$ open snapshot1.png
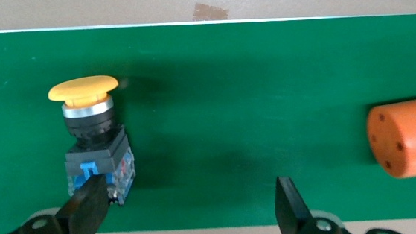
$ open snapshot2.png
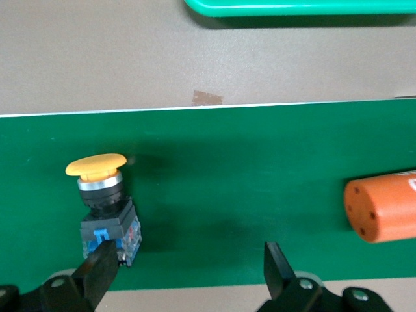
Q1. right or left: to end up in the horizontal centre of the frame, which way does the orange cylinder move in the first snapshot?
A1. Left

